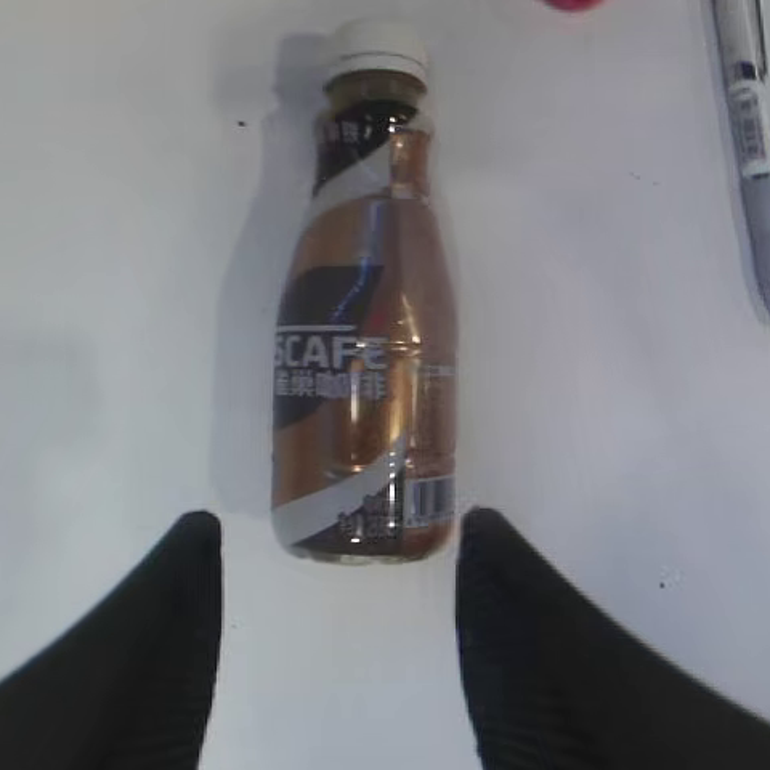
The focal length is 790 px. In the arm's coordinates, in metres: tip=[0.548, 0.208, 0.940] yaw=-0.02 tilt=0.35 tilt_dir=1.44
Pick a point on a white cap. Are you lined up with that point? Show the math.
White cap: pixel (366, 44)
Going straight down, the gripper lands at: (320, 463)
Error right in the picture ~ 0.013 m
Error up in the picture ~ 0.125 m
Picture right, in the arm's axes = (cos(yaw), sin(yaw)) = (cos(-0.02), sin(-0.02)) = (1.000, -0.020)
Picture up, in the arm's axes = (-sin(yaw), cos(yaw)) = (0.020, 1.000)
Move = error right * picture right + error up * picture up = 0.013 * (1.000, -0.020) + 0.125 * (0.020, 1.000) = (0.015, 0.125) m
New position = tip + move = (0.548, 0.208) + (0.015, 0.125) = (0.563, 0.333) m
Distance to move = sqrt(0.015**2 + 0.125**2) = 0.126 m
Lined up (within 0.02 m)? 0.126 >= 0.02, so no
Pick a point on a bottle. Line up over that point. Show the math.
Bottle: pixel (366, 328)
Going straight down, the gripper lands at: (320, 463)
Error right in the picture ~ 0.013 m
Error up in the picture ~ 0.038 m
Picture right, in the arm's axes = (cos(yaw), sin(yaw)) = (cos(-0.02), sin(-0.02)) = (1.000, -0.020)
Picture up, in the arm's axes = (-sin(yaw), cos(yaw)) = (0.020, 1.000)
Move = error right * picture right + error up * picture up = 0.013 * (1.000, -0.020) + 0.038 * (0.020, 1.000) = (0.014, 0.038) m
New position = tip + move = (0.548, 0.208) + (0.014, 0.038) = (0.562, 0.246) m
Distance to move = sqrt(0.014**2 + 0.038**2) = 0.040 m
Lined up before the move (within 0.02 m)? 0.040 >= 0.02, so no
